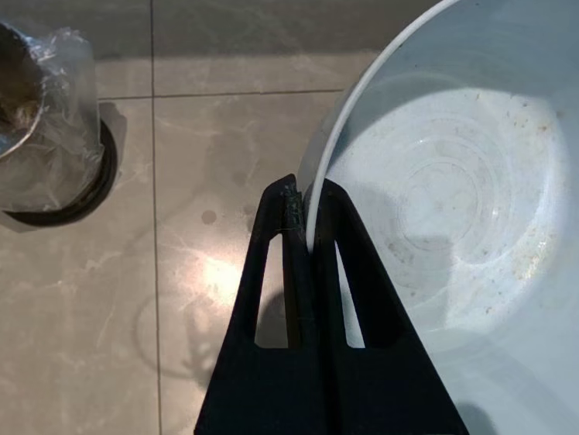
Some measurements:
The distance from the camera to the spot at 169,97 is 0.885 m.
The distance between the lens and the spot at 1,285 is 0.796 m.
The estimated distance from the spot at 217,37 to the spot at 1,285 is 0.571 m.
